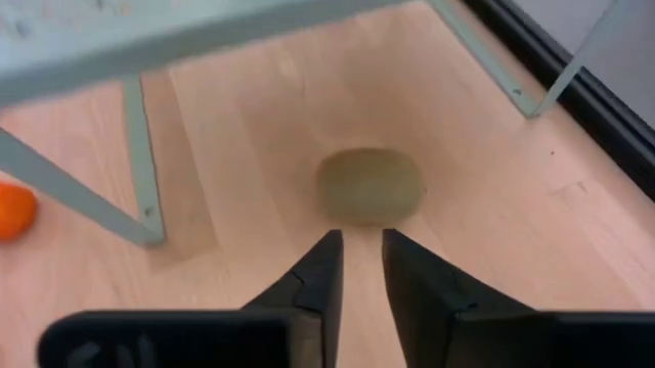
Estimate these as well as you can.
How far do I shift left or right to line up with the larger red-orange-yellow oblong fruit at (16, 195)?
Left by 23.2 cm.

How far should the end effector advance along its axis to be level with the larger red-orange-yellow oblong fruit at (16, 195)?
11.9 cm.

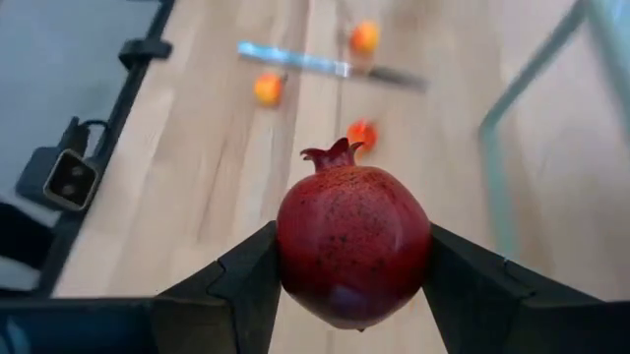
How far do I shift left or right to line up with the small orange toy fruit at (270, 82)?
Left by 6.0 cm.

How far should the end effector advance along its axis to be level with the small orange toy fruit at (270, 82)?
25.6 cm.

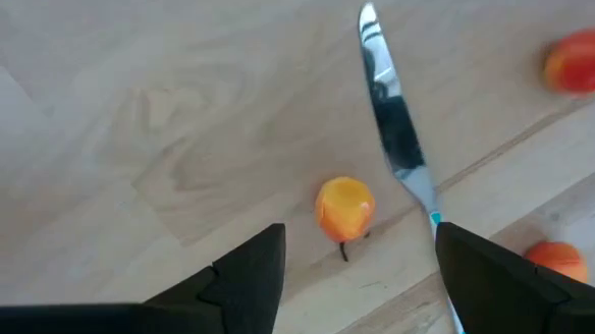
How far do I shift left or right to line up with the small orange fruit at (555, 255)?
Right by 11.9 cm.

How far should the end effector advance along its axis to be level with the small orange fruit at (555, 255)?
6.4 cm.

